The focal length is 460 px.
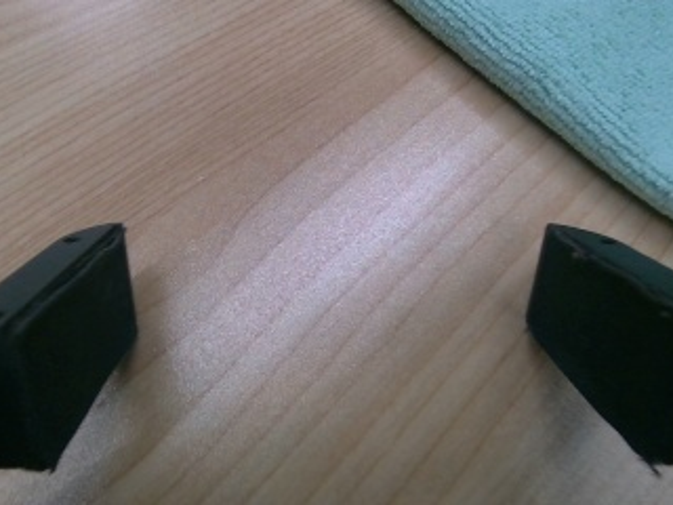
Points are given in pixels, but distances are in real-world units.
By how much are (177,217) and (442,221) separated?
6.4 centimetres

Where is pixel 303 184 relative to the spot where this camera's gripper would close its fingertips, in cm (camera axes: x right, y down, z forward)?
(-0.5, -1.2, 0.5)

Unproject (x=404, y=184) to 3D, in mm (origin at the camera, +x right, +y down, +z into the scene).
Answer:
(17, -17, 115)

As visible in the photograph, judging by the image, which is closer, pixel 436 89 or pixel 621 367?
pixel 621 367

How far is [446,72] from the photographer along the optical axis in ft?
0.426

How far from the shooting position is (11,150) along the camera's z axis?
0.361 ft

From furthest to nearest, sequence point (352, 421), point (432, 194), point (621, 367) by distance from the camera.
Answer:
point (432, 194) > point (352, 421) > point (621, 367)

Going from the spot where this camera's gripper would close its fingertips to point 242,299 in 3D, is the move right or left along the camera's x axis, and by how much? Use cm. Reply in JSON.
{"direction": "left", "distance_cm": 1.8}

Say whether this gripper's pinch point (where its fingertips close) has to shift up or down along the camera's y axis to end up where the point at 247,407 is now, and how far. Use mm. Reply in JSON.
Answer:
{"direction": "down", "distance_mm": 36}

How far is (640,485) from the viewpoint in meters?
0.094

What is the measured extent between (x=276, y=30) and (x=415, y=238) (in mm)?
74

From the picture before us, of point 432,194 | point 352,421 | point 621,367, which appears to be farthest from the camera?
point 432,194

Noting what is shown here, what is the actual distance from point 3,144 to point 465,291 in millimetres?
120

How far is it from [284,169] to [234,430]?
0.062 meters

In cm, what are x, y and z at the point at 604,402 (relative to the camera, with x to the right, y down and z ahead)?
(4.3, 2.4, 7.7)

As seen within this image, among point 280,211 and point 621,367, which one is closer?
point 621,367

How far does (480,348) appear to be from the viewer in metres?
0.101

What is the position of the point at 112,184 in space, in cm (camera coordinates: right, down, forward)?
(-5.5, -1.7, 10.9)

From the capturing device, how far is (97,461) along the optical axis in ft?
0.284

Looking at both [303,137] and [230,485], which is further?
[303,137]

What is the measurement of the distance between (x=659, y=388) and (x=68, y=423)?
0.283 ft

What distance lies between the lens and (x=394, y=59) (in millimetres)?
130

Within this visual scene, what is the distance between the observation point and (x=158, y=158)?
0.112 m

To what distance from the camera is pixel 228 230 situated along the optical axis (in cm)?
10.7

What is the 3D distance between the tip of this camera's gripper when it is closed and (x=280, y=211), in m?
0.012

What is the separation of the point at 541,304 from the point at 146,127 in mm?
102

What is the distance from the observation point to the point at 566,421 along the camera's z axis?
0.097 meters
